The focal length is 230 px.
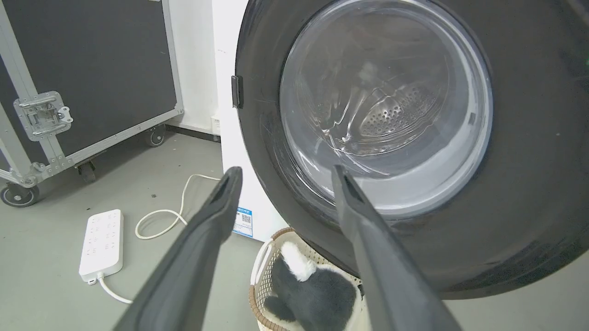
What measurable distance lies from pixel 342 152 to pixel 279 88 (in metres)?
0.186

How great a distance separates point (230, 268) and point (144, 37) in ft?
3.175

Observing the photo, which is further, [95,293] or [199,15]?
[199,15]

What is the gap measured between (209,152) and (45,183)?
66.7cm

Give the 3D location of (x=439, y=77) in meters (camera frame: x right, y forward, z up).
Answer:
(0.240, 0.354, 0.134)

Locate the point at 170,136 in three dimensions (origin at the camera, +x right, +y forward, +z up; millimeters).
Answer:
(-705, 1297, 141)

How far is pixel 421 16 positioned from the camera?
0.320m

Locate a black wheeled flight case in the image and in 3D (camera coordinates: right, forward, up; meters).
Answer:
(92, 69), at (-0.684, 0.740, 0.315)

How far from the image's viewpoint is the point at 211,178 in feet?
3.156

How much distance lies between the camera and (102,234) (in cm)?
65.2

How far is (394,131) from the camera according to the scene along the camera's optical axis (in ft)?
1.384

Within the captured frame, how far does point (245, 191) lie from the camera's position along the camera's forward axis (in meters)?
0.577

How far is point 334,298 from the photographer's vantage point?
17.43 inches

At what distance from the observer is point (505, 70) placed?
283 millimetres

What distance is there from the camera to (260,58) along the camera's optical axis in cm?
38.9

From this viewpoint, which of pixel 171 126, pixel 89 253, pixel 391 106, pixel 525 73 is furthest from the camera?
pixel 171 126

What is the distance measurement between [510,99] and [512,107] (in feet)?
0.039

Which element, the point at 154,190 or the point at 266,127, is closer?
the point at 266,127
